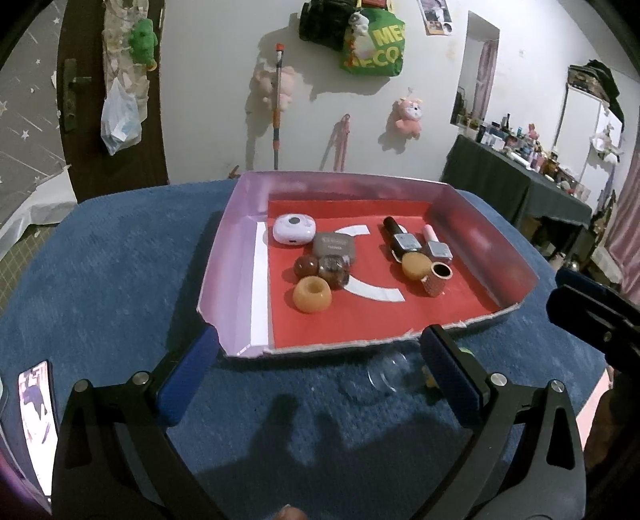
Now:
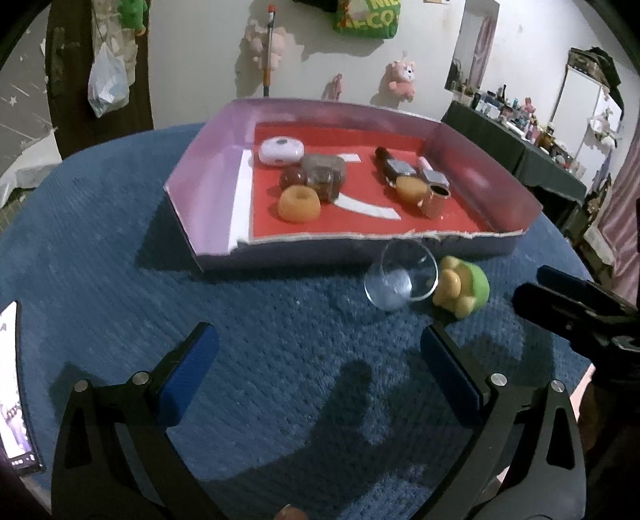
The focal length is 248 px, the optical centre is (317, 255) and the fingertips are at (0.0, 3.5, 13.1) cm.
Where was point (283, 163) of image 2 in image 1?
[296, 243]
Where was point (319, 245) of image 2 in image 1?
[330, 350]
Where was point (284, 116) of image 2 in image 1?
[295, 184]
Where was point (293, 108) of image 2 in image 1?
[304, 178]
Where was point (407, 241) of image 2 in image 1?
[406, 340]
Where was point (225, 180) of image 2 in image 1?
[242, 260]
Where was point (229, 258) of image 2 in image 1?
[254, 358]
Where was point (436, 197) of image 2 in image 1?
[438, 278]
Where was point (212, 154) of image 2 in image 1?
[230, 230]
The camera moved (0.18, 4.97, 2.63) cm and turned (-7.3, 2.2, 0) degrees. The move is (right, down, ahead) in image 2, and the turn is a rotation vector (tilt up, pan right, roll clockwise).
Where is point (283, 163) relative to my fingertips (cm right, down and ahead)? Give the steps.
Same point in image 1: (296, 243)
Lens distortion: too large to triangulate
Depth ≈ 25.7 cm
Right of the camera ≈ -3.8 cm
Down from the camera ≈ -10.2 cm
From the fingertips = (right, down, depth) - fingertips = (-3.8, -10.2, 25.7) - (0.0, 3.5, 13.1) = (-3.8, -13.7, 12.6) cm
Between the fingers? no
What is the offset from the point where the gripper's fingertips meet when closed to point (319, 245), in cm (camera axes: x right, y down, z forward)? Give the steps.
Same point in image 1: (330, 350)
Lens distortion: too large to triangulate
Depth ≈ 14.1 cm
Right of the camera = (x - centre x) · depth / focal length = (319 - 317) · 14.1 / 248 = 0.1 cm
Down from the camera = (y - centre y) · depth / focal length = (245 - 255) · 14.1 / 248 = -0.6 cm
From the fingertips = (right, down, depth) - fingertips = (0.1, -0.6, 14.1) - (0.0, 3.5, 13.1) = (0.1, -4.1, 1.0) cm
Between the fingers? no
